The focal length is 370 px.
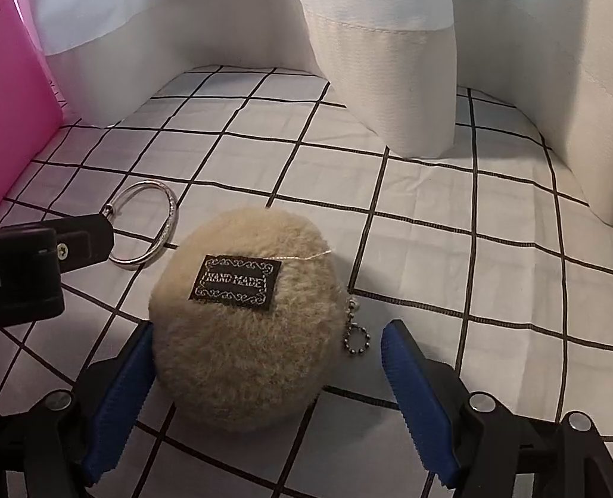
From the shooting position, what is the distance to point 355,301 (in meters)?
0.13

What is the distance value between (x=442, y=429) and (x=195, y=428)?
3.10 inches

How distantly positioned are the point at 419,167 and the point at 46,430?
6.75 inches

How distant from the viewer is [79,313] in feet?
0.45

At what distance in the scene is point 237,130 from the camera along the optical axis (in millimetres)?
195

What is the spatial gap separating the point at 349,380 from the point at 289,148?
0.12 meters

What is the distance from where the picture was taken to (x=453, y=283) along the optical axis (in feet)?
0.43

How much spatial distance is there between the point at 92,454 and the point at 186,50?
0.889 ft

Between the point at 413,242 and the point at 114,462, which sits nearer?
the point at 114,462

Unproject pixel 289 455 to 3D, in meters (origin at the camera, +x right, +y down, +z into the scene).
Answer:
(-0.004, 0.065, 0.102)

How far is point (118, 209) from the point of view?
0.17m

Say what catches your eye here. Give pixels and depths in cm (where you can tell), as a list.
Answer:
- beige fluffy pompom keychain (246, 342)
- checked cloth (538, 311): 12.0 cm

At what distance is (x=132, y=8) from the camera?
0.19 meters

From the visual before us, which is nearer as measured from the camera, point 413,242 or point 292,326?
point 292,326

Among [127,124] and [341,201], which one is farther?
[127,124]

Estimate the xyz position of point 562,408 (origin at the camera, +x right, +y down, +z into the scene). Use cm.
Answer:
(9.2, 5.6, 9.8)

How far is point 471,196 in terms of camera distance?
0.15 metres

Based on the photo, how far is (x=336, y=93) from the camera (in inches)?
7.92
